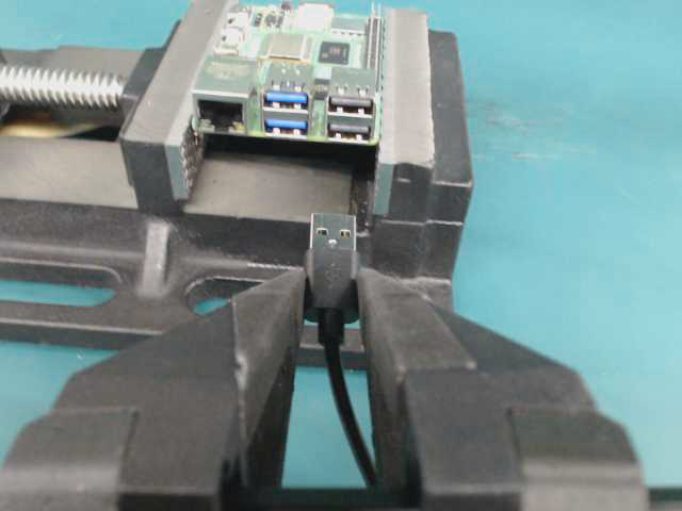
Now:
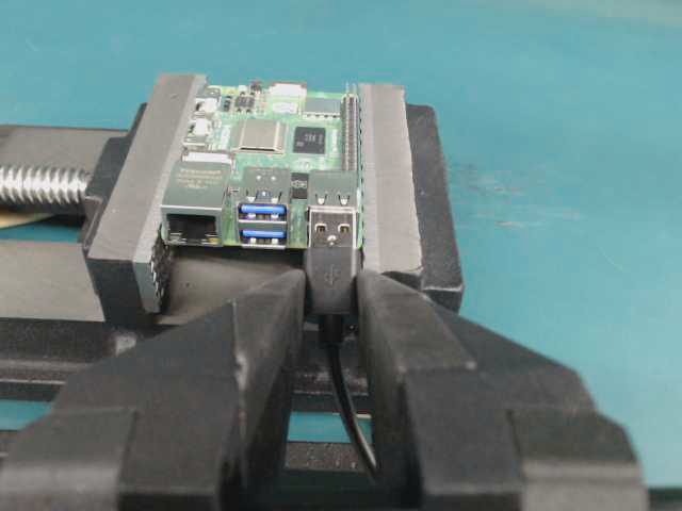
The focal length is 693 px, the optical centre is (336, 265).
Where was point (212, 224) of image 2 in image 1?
[239, 113]
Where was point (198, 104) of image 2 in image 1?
[231, 19]
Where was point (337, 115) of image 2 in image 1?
[361, 33]
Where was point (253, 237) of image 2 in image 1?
[276, 127]
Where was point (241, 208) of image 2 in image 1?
[266, 96]
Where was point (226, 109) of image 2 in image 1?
[257, 24]
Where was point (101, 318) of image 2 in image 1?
[135, 206]
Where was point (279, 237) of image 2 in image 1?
[301, 128]
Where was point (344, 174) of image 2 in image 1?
[364, 71]
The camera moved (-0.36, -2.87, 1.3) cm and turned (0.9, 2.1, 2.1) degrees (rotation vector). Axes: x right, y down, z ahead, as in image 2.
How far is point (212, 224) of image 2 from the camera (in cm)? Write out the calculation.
Same point in image 1: (239, 113)
Lens distortion: small
Corrected for the turn = (239, 113) rotated by (-0.9, -2.1, -2.1) degrees = (208, 128)
Parallax in y = 128 - 224 = -96 px
Pixels from centre = 128 - 265 = -137 px
Depth = (focal length * move down - pixels from centre * move ahead) / parallax = (693 * (-2.87) - (-137) * 1.3) / (-96) = (-1988.91 - (-178.1)) / (-96) = -1810.81 / (-96) = 18.9 cm
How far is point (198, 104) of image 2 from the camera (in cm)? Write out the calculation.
Same point in image 1: (231, 19)
Lens distortion: small
Corrected for the turn = (231, 19) rotated by (-0.9, -2.1, -2.1) degrees = (197, 34)
Parallax in y = 34 - 104 = -70 px
Pixels from centre = 34 - 265 = -231 px
Depth = (focal length * move down - pixels from centre * move ahead) / parallax = (693 * (-2.87) - (-231) * 1.3) / (-70) = (-1988.91 - (-300.3)) / (-70) = -1688.61 / (-70) = 24.1 cm
